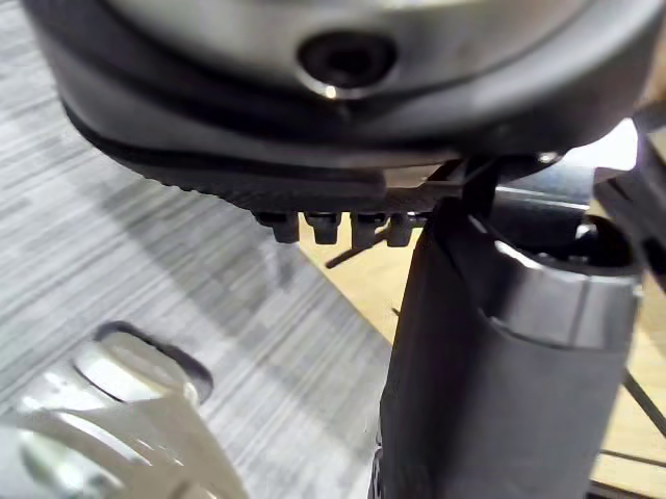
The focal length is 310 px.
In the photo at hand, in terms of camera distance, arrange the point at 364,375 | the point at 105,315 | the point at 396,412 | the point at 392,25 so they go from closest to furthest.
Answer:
the point at 392,25 → the point at 396,412 → the point at 105,315 → the point at 364,375

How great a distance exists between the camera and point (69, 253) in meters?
0.524

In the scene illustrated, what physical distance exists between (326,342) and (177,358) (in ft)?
0.976

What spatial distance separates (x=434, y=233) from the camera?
5.5cm

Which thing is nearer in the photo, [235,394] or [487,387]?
[487,387]

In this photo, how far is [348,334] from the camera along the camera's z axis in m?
0.734

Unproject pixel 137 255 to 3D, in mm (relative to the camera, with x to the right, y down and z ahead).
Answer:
(-383, -19, 568)

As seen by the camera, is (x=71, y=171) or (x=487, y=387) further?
(x=71, y=171)

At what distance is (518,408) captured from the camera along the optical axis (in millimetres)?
42

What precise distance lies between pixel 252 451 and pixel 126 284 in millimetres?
391

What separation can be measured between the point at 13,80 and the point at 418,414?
83.2cm

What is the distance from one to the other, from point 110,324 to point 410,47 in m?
0.656

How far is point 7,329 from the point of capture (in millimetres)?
468

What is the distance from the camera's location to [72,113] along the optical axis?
0.175 ft

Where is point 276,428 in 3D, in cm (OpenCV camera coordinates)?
(-14.3, 33.0, 62.8)

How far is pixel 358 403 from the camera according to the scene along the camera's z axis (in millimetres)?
718

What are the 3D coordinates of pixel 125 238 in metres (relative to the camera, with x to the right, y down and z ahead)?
(-0.403, -0.049, 0.564)

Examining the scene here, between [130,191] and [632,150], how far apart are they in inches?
27.76

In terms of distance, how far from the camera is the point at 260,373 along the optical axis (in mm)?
631

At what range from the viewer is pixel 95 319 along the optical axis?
1.716 ft

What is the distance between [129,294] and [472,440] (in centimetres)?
65.0

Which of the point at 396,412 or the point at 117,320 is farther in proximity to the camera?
the point at 117,320

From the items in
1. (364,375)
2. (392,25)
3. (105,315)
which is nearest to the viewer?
(392,25)
